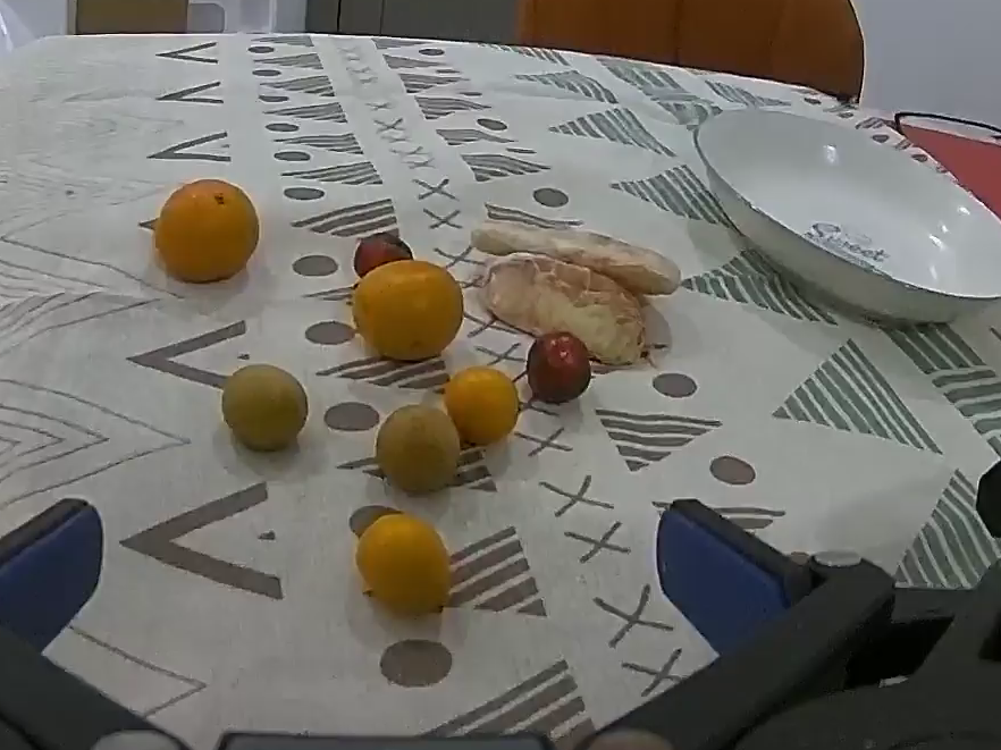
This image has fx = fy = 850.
Prompt: What's the grasp width for the dropped fruit @ (262,401) in centimeters? No need to be exact.
Response: 3 centimetres

Prompt: Give the 3D distance separating the dropped fruit @ (262,401) and the white plate @ (835,207). Report lengths in centimeters. No need to be exact.
Response: 38 centimetres

Prompt: distance from camera to the white plate in centimeters? No need to be exact.
Response: 45 centimetres

